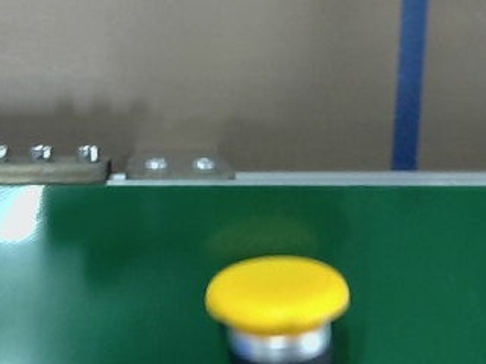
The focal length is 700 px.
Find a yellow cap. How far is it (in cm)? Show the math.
Pixel: (266, 294)
Edge pixels: (207, 295), (348, 295)
Apparent size = 348 - 207 = 141 px
Real size: about 4.3 cm
Depth = focal length * real size / apparent size = 700 * 4.3 / 141 = 21.3 cm
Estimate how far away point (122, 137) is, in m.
0.28
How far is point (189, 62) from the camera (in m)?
0.28
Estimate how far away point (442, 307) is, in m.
0.22
